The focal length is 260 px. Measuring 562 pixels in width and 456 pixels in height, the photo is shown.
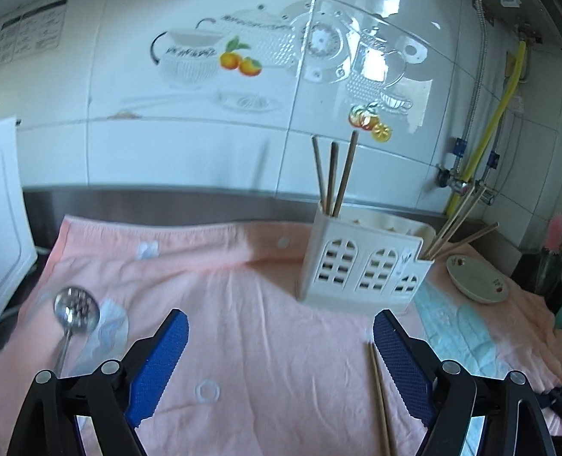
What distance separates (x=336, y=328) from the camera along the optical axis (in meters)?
0.343

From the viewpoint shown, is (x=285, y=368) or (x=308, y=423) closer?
(x=308, y=423)

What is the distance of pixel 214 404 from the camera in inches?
8.36

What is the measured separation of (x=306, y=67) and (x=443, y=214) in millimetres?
480

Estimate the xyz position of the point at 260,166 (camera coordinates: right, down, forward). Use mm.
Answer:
(-33, -101, 423)

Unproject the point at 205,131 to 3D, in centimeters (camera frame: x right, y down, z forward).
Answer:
(-11.4, -14.8, 37.3)

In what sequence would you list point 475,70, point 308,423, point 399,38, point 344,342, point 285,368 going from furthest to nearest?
point 475,70
point 399,38
point 344,342
point 285,368
point 308,423

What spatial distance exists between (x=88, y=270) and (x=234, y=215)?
256mm

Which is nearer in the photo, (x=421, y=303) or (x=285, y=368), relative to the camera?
(x=285, y=368)

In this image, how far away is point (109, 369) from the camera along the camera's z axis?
0.203ft

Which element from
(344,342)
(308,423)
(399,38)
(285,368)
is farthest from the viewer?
(399,38)

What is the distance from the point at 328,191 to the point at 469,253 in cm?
53.4

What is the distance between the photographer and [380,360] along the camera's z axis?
0.296 metres

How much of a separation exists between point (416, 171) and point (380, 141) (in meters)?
0.123

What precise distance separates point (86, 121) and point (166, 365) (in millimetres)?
408

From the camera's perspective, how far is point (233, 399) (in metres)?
0.223

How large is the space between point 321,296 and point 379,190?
0.854 feet

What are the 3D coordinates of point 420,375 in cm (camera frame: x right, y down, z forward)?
(4.5, 4.6, 6.6)

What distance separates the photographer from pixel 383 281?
0.355 meters

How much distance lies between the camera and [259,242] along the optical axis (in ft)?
1.410

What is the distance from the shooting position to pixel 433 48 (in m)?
0.372

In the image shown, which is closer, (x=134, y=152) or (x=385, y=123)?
(x=134, y=152)

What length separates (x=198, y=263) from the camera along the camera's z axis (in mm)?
393
